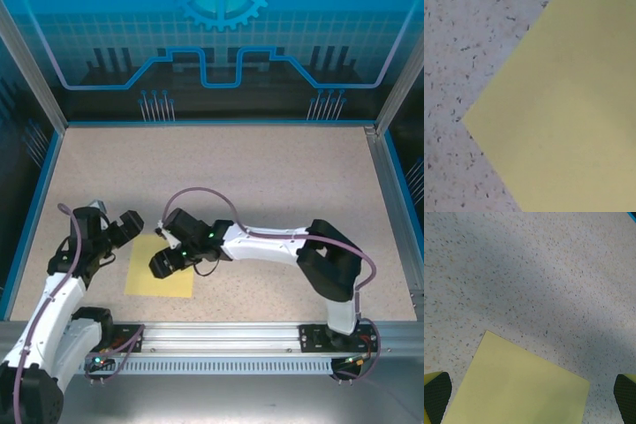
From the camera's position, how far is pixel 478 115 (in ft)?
0.726

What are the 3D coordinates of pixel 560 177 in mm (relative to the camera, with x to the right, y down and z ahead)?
(14, 34, 186)

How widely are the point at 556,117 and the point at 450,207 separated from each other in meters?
0.087

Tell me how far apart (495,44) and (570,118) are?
61mm

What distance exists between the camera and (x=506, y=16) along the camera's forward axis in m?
0.213

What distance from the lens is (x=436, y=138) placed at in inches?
9.47

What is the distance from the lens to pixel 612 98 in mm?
171

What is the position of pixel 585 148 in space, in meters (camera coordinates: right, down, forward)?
(0.025, 0.019, 0.178)

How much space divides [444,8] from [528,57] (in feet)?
0.234

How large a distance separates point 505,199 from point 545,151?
3.6 centimetres

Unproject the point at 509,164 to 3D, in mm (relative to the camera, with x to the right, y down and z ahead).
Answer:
(-10, 30, 206)

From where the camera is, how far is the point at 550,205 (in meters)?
0.188

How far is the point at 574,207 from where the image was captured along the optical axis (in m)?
0.180

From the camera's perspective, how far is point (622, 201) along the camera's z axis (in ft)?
0.542

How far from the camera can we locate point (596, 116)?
0.577 feet

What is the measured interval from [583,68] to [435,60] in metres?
0.102

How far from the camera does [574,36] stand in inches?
7.33

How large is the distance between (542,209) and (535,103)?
2.03 inches

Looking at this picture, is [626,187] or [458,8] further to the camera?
[458,8]
